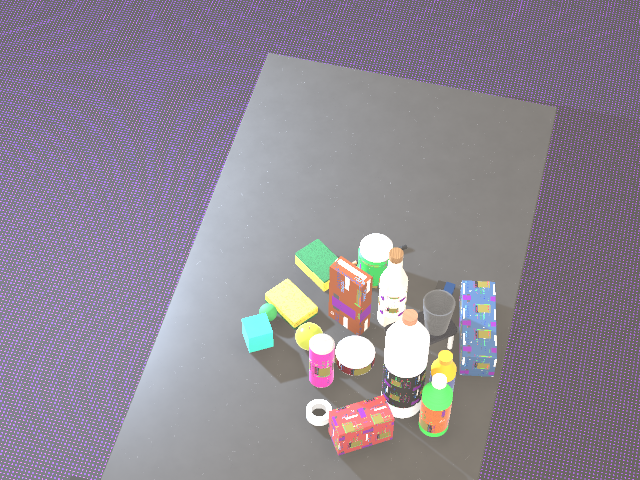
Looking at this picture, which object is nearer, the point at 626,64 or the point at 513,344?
the point at 513,344

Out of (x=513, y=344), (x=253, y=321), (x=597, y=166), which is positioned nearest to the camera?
(x=253, y=321)

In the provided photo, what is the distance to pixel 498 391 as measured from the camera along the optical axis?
3.811 meters

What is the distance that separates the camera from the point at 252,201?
3392mm

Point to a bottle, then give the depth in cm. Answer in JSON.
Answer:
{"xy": [435, 406], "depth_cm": 291.3}

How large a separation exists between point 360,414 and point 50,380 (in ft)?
3.869

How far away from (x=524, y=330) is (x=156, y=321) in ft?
3.270

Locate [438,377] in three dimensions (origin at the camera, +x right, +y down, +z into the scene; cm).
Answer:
(23.6, 27.4, 289.3)

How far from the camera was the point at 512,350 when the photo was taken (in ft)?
12.767

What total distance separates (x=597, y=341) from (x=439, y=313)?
3.137 ft

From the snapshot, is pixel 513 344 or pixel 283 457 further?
pixel 513 344

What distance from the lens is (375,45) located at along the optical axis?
4.604 meters

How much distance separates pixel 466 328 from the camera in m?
3.087

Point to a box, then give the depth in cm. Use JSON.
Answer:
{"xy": [361, 425], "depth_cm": 292.6}

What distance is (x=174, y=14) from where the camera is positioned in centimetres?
468.3

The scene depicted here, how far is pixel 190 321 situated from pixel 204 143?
1252 mm

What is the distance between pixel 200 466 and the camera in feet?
9.704

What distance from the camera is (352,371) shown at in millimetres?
3080

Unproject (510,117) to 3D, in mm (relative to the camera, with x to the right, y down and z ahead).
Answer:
(468, -301, 3566)
